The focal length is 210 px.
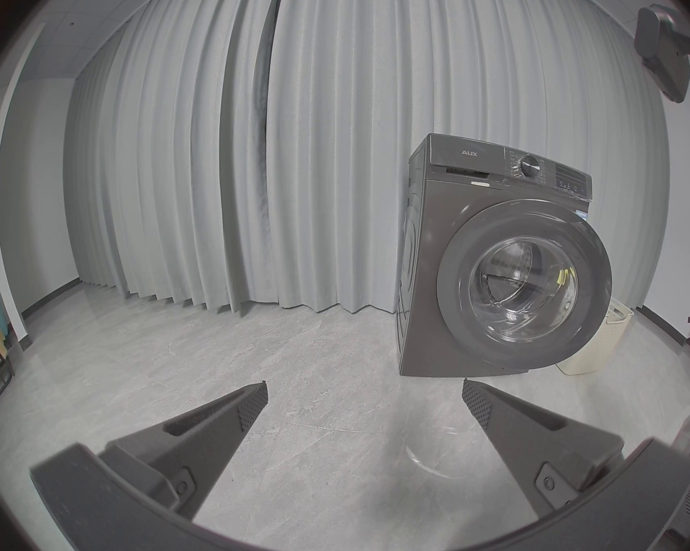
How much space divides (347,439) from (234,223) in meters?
1.14

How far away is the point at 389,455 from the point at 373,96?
1.47m

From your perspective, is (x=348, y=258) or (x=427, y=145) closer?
(x=427, y=145)

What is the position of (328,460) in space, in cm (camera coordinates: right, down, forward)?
(-5.8, 53.6, 47.7)

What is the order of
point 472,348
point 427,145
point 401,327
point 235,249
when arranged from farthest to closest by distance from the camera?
point 235,249 > point 401,327 > point 472,348 > point 427,145

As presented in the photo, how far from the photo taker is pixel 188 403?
0.61 meters

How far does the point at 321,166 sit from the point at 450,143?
2.265 feet

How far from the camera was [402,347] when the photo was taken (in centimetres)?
75.1

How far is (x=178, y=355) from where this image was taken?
85.4 centimetres

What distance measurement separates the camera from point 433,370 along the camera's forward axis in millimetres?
722

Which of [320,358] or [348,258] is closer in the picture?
[320,358]

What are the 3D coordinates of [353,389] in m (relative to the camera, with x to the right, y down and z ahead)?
(0.028, 0.436, 0.731)

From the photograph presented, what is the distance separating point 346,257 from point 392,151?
591 millimetres

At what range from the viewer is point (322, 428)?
0.58 m

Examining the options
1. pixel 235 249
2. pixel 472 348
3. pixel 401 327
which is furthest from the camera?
pixel 235 249

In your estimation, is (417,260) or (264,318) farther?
(264,318)

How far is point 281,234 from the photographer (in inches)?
43.83

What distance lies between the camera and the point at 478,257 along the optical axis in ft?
1.63

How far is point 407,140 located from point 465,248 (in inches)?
26.58

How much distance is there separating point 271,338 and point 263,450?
22.64 inches

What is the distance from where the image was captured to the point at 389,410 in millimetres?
634

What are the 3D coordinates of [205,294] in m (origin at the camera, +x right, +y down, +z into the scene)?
(-0.811, 0.107, 1.085)

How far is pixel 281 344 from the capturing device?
98.2 cm
